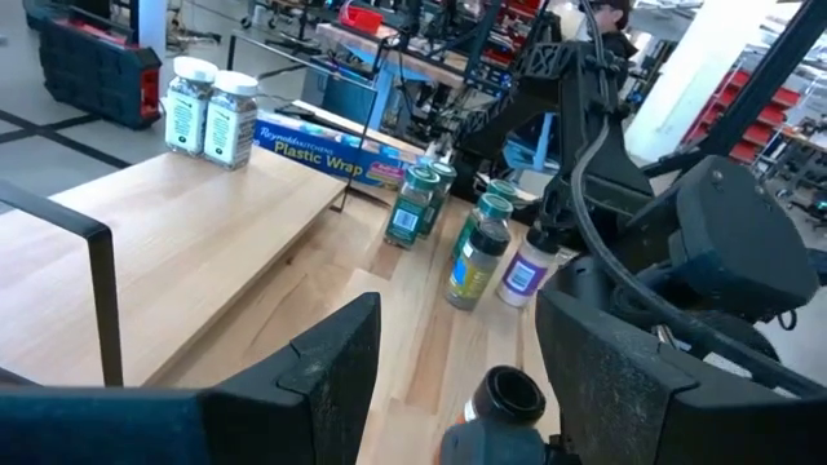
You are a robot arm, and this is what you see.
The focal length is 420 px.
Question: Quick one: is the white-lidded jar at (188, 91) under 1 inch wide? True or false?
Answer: false

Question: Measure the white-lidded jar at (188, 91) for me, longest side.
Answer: Approximately 4.3 inches.

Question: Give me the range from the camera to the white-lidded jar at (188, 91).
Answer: It's roughly 18.3 inches from the lens.

